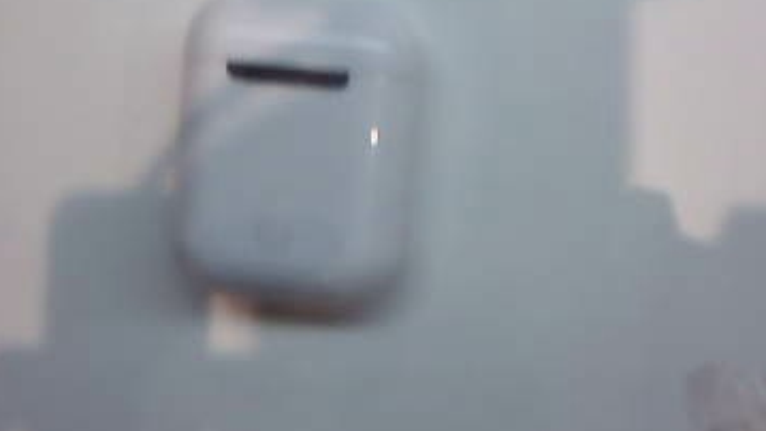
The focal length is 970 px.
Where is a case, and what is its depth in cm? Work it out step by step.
Location: (297, 150)
Edges: (172, 143), (418, 171)
Span in pixels = √((418 − 172)² + (171 − 143)²) = 248 px
Real span ≈ 4.6 cm
Depth = focal length × real span / span in pixels = 970 × 4.6 / 248 = 18.0 cm
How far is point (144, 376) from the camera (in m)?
0.193
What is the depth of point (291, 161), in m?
0.172
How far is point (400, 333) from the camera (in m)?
0.189
